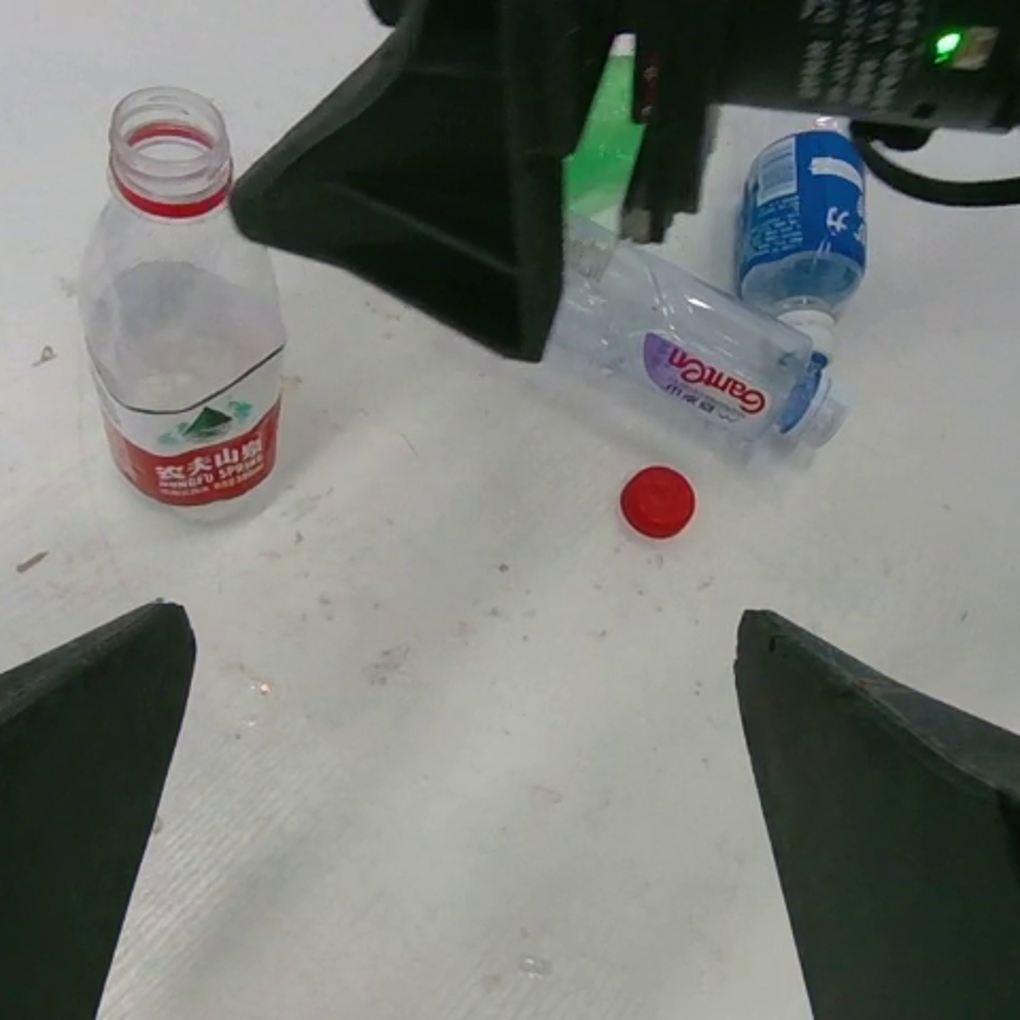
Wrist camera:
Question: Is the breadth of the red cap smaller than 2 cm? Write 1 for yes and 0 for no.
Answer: 0

